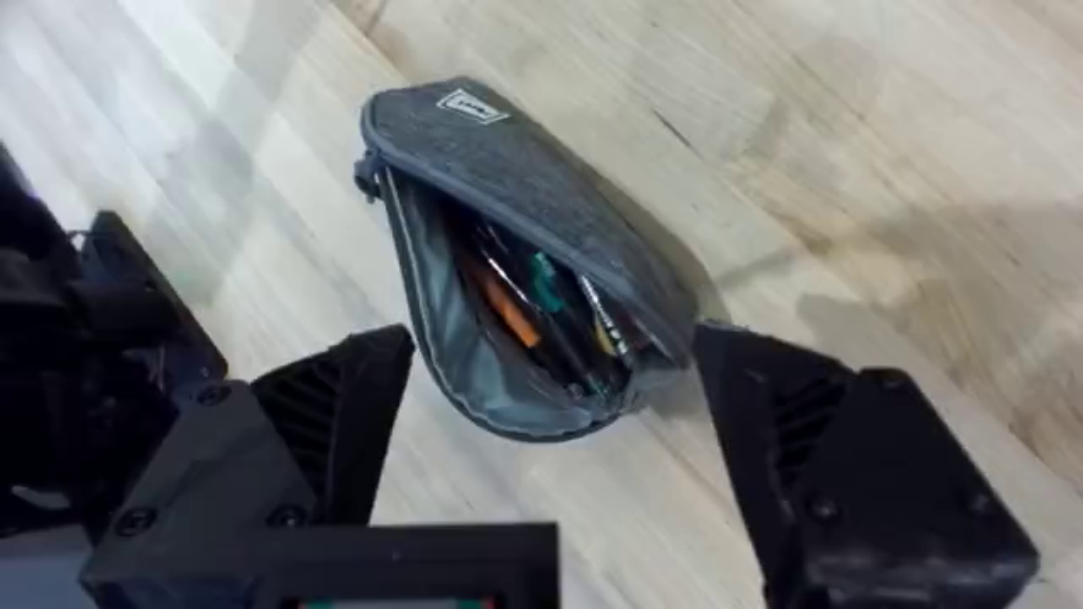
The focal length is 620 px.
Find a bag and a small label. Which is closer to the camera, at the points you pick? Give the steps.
Bag: at (461, 153), depth ≈ 30.6 cm
Small label: at (461, 102), depth ≈ 34.8 cm
Compare the depths: 30.6 < 34.8
Closer to the camera: bag
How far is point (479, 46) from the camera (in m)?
0.39
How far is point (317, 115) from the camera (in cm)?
45.2
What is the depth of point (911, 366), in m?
0.30
